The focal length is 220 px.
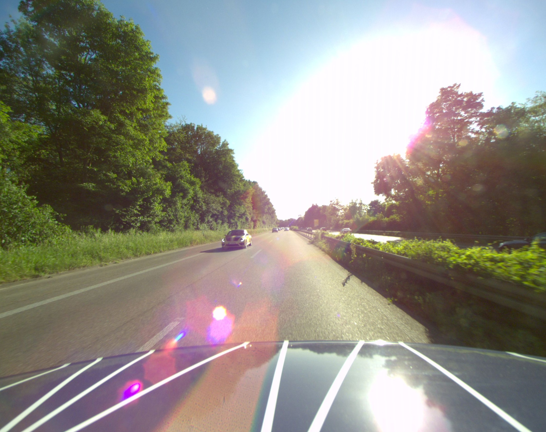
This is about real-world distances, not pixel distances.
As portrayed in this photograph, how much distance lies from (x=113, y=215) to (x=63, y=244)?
715 centimetres

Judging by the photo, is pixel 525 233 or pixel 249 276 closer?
pixel 249 276

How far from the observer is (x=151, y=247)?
15111 mm

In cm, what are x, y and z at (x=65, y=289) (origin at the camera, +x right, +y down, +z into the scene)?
(-621, 224, 703)

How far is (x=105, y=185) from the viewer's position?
22149 mm

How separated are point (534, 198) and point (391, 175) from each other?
16.6m

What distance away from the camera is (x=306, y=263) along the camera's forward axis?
9855mm

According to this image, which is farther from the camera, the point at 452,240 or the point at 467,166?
the point at 452,240

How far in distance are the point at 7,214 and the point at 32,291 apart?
6.06 metres

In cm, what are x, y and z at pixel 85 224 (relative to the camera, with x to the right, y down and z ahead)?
(-1369, 66, 1732)

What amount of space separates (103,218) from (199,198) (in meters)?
15.2

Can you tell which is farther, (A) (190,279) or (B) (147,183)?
(B) (147,183)

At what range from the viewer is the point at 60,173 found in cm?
2098

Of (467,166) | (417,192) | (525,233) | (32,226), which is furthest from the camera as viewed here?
(417,192)

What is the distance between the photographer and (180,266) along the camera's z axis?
416 inches

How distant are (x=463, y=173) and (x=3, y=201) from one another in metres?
32.8

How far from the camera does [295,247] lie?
58.3 ft

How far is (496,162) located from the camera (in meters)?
18.2

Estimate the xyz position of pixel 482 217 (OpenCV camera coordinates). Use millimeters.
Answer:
(19633, 200, 19666)

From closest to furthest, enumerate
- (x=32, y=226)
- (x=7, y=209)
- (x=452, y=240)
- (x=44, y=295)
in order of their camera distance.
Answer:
(x=44, y=295)
(x=7, y=209)
(x=32, y=226)
(x=452, y=240)

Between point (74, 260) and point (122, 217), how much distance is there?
11338mm

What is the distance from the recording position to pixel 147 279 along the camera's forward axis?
7.99m

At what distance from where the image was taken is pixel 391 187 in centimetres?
2966
